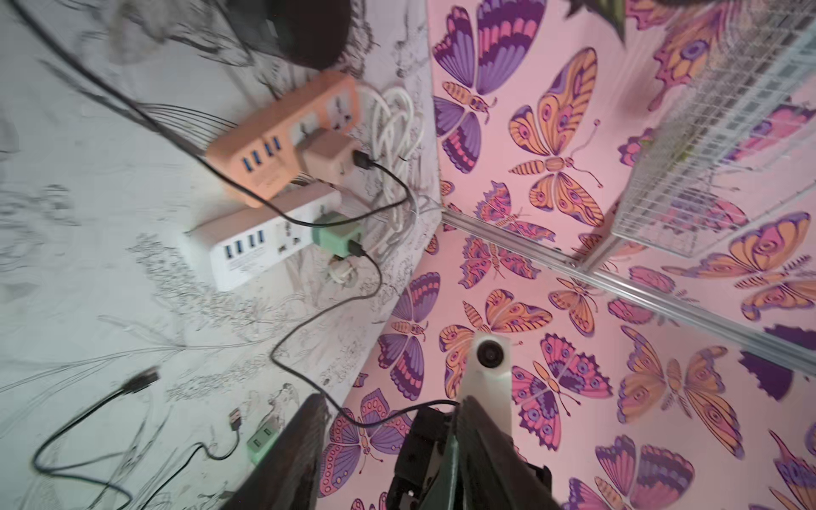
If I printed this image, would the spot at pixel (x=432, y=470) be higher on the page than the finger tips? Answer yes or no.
No.
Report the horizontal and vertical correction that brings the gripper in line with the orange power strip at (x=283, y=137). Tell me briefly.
Translate 9.5 cm left and 5.8 cm up.
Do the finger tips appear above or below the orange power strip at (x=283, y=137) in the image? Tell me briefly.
The finger tips appear below the orange power strip at (x=283, y=137) in the image.
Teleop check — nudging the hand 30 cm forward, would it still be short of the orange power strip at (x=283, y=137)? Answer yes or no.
no
